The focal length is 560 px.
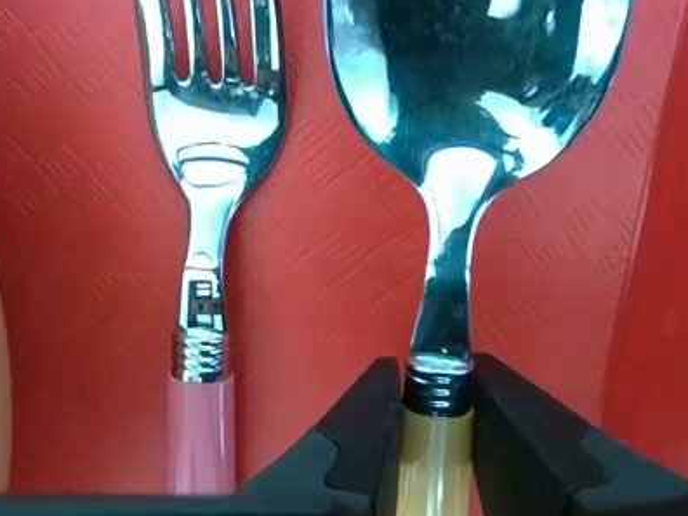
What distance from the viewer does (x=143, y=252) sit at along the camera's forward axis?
12.4 centimetres

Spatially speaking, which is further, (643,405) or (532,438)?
(643,405)

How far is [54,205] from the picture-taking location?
0.408 feet

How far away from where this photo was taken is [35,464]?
134mm

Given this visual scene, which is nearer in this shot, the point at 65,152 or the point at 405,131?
the point at 405,131

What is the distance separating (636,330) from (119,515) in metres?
0.109

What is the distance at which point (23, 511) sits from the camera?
0.114 ft

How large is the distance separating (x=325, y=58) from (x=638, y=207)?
7.1 cm

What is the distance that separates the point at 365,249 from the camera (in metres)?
0.122

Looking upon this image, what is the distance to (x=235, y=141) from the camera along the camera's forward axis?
0.114 metres

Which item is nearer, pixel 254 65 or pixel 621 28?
pixel 621 28

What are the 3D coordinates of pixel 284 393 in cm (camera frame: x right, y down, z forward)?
(-1.4, 3.1, 12.8)

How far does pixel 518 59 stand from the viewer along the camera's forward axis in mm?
93

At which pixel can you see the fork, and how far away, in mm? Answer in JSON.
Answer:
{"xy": [211, 193], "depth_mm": 116}

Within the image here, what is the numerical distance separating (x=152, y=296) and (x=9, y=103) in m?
0.051

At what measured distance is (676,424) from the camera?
105 mm

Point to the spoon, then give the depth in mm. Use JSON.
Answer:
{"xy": [459, 174], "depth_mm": 97}

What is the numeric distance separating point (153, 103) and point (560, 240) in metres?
0.087

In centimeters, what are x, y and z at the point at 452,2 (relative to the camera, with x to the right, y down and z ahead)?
(1.8, -4.1, 9.1)
